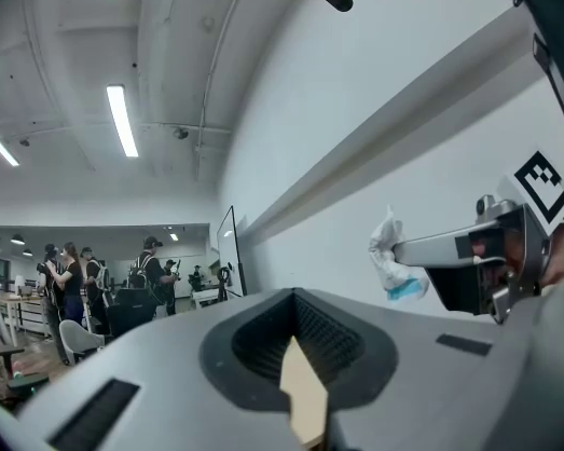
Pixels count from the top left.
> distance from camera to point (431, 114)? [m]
about 0.382m
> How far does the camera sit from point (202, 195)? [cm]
about 324.7cm
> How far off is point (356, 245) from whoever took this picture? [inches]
about 29.2in
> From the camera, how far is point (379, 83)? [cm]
about 38.5cm
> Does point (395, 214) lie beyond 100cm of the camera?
no
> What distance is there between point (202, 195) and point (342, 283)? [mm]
about 3287mm
